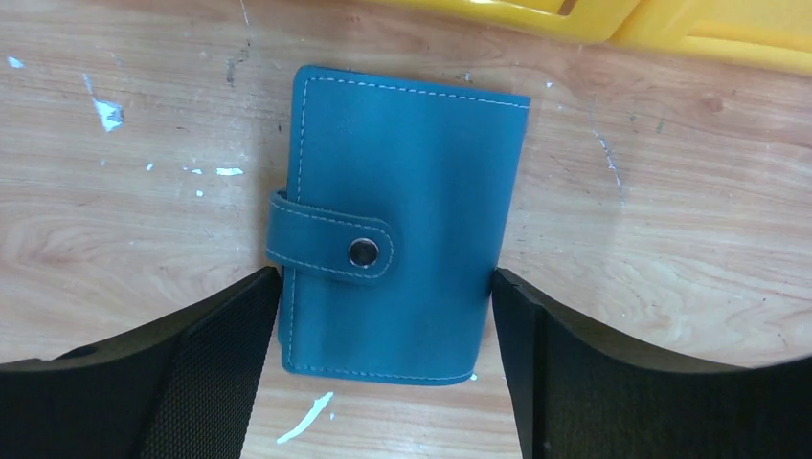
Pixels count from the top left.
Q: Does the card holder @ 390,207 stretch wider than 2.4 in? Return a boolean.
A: true
